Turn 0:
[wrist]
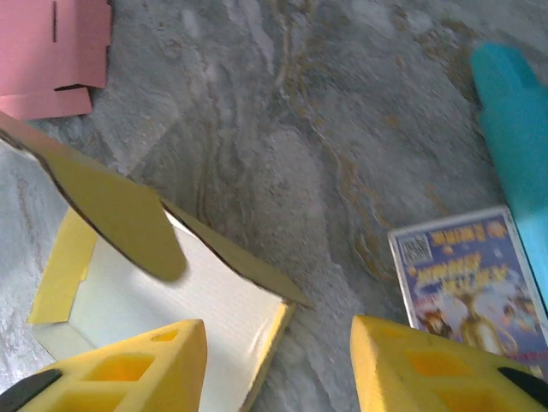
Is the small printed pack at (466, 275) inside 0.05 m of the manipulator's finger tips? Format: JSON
{"result": false}

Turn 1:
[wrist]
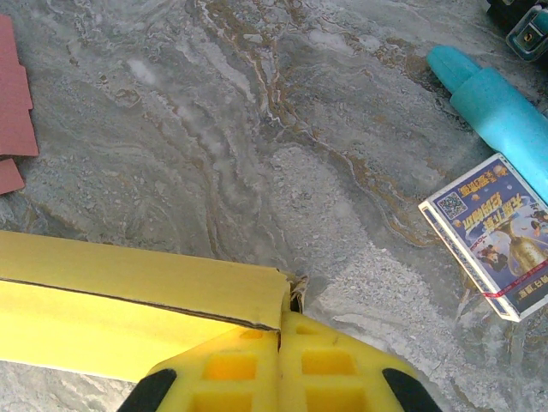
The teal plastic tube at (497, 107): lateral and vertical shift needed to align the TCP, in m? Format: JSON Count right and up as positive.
{"right_m": 0.141, "up_m": 0.039}

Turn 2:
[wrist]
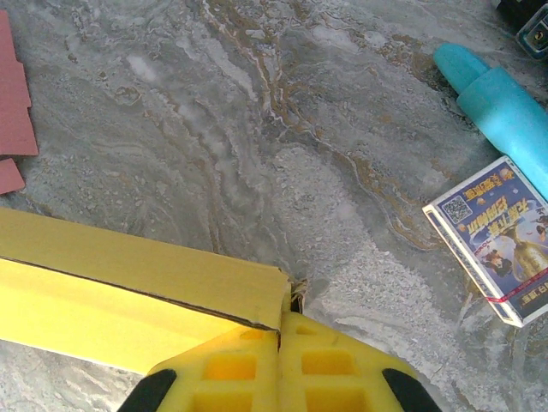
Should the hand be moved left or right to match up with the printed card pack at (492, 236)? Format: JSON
{"result": "right"}

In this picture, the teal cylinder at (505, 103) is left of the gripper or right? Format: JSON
{"result": "right"}

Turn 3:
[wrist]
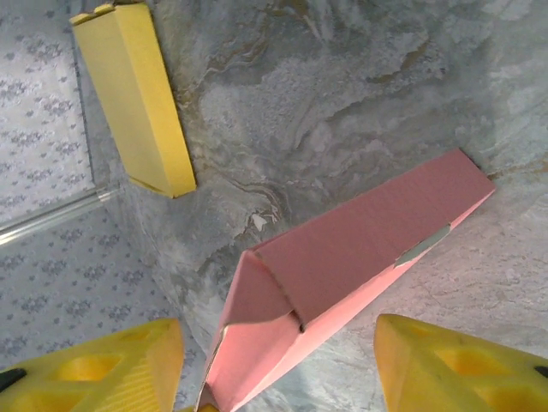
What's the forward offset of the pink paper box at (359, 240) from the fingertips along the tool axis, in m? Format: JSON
{"result_m": 0.038}

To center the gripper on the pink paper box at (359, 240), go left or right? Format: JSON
{"result": "right"}

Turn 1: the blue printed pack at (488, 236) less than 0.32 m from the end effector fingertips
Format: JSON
{"result": true}

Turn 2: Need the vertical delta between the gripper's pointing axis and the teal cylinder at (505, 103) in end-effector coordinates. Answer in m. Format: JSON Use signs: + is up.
{"up_m": 0.042}

